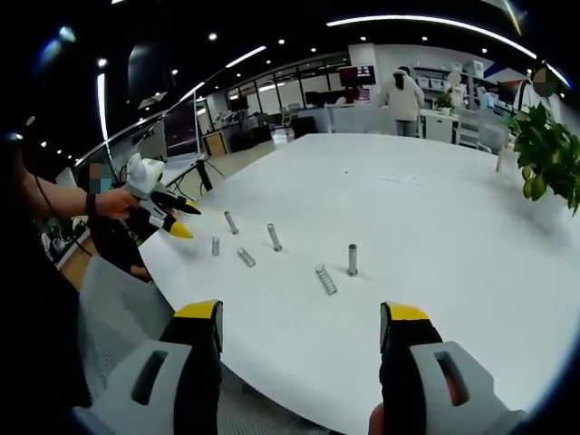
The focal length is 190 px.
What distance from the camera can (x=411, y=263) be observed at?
0.890 ft

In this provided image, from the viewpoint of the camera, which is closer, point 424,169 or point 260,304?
point 260,304

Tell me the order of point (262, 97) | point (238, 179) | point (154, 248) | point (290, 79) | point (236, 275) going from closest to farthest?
point (236, 275) < point (154, 248) < point (238, 179) < point (290, 79) < point (262, 97)

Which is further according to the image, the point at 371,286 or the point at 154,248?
the point at 154,248

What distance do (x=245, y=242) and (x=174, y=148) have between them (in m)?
0.605

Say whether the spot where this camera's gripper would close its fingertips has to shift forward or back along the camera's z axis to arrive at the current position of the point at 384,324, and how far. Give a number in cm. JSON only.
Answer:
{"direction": "back", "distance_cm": 4.4}

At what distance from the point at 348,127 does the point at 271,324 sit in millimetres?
1327

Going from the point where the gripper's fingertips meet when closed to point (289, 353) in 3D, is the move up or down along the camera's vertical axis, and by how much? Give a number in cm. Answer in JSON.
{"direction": "down", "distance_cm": 10.6}

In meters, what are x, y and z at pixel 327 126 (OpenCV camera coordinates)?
(0.733, -2.290, 4.186)

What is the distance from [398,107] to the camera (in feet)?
6.044

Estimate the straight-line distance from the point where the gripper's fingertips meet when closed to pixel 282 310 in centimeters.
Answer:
15.1

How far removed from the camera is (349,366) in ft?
0.567

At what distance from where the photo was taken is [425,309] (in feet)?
0.664

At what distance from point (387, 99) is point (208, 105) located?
5477 mm

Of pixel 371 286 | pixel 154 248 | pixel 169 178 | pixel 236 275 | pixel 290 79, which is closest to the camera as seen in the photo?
pixel 371 286

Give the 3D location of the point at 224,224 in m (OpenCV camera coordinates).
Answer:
(-0.191, 0.007, 0.480)

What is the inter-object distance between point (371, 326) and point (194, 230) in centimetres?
48.7

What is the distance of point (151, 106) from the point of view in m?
3.867

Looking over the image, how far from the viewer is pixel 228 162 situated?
4.088 meters

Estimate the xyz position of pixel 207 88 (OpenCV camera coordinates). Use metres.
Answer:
(-2.899, -4.333, 4.638)

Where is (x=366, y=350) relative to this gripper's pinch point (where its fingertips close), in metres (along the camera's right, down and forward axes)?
(0.081, 0.095, 0.059)

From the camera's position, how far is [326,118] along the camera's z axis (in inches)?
162.29

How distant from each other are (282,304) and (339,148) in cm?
76.3

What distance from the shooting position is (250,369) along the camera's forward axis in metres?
0.187

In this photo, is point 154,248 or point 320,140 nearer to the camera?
point 154,248

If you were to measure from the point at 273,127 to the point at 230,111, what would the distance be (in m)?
1.384

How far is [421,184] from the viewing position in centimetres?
45.6
